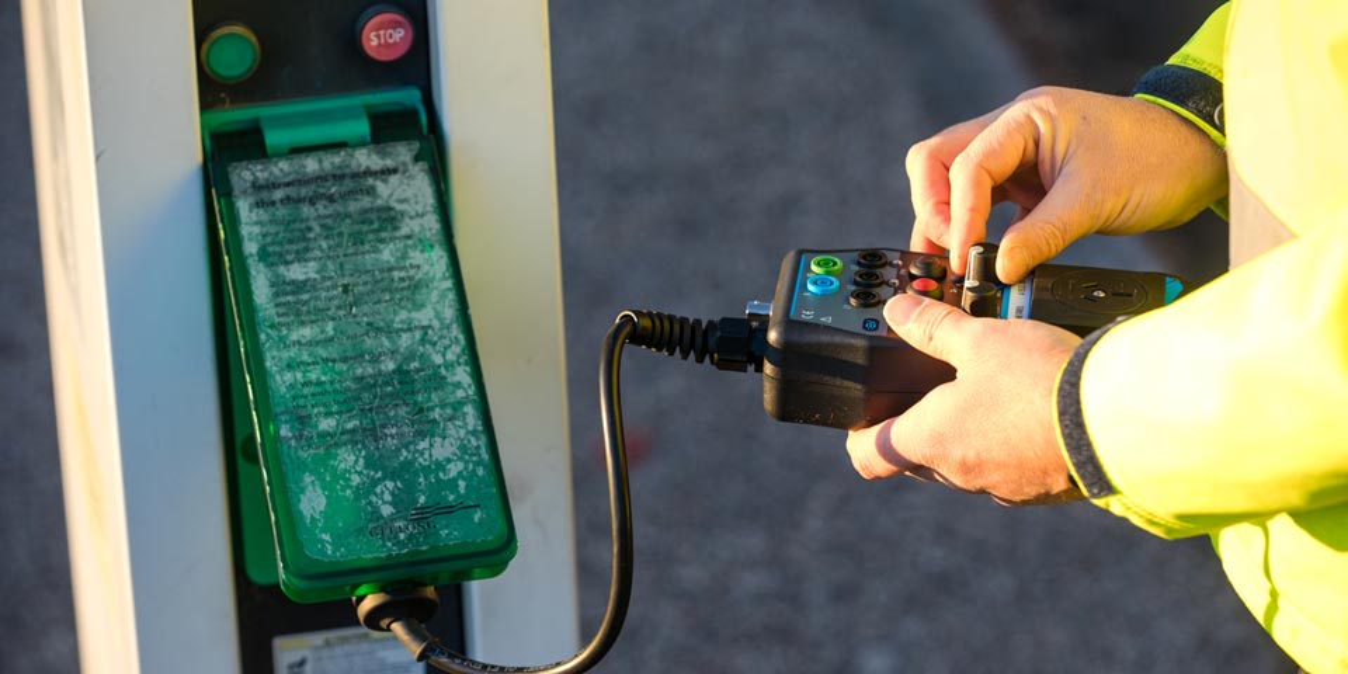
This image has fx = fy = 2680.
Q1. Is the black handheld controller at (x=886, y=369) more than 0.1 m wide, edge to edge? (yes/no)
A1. No

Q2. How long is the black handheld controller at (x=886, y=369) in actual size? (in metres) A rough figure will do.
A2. Roughly 0.2 m

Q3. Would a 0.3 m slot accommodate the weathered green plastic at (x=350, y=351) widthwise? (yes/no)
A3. Yes

